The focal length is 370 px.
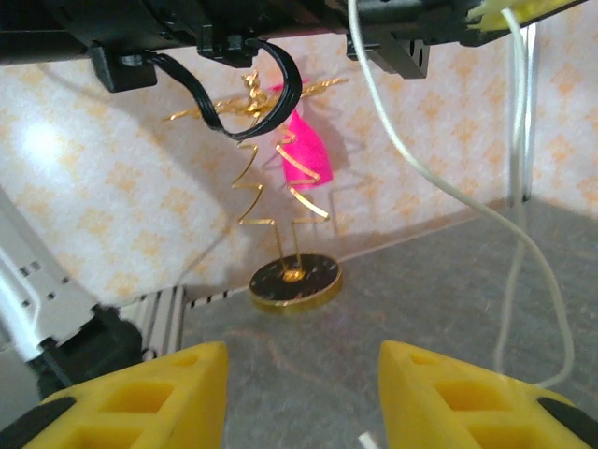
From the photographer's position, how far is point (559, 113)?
66.5 cm

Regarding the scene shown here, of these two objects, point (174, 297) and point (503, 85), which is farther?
point (503, 85)

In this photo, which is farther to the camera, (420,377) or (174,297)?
(174,297)

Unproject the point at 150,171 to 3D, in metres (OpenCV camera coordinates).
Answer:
(-0.256, -0.084, 0.613)

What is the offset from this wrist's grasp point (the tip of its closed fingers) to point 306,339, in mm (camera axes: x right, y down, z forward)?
(4, 121, 391)

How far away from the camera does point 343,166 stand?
0.691 m

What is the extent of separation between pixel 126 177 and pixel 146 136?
77 millimetres

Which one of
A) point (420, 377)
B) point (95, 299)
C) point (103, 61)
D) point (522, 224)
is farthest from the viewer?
point (522, 224)

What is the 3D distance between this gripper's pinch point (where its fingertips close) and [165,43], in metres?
0.117

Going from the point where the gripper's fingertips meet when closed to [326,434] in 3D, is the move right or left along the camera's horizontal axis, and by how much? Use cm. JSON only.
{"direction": "right", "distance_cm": 2.3}

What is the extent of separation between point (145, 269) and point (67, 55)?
561mm

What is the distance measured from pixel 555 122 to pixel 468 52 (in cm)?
20.8

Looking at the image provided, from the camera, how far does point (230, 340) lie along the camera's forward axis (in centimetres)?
51.3

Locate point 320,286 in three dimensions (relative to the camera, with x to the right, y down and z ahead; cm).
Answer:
(2.8, 9.9, 55.6)

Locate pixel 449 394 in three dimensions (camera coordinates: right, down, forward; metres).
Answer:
(0.029, 0.034, 0.071)

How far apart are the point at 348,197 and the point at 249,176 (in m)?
0.197

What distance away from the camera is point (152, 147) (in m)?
0.600

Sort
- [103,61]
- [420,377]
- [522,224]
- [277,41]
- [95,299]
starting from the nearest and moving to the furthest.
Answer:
[420,377]
[103,61]
[95,299]
[277,41]
[522,224]

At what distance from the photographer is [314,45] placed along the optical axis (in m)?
0.607

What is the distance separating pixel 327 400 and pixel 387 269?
26.4 cm

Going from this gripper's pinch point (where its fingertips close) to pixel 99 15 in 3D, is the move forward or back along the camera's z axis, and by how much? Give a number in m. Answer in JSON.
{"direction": "forward", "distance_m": 0.034}

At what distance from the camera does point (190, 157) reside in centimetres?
62.0

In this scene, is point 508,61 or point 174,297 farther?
point 508,61

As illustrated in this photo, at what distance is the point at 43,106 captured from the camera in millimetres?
546

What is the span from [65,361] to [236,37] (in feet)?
1.050

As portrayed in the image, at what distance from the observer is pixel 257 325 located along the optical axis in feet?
1.748

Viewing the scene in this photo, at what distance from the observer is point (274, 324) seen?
1.723 ft
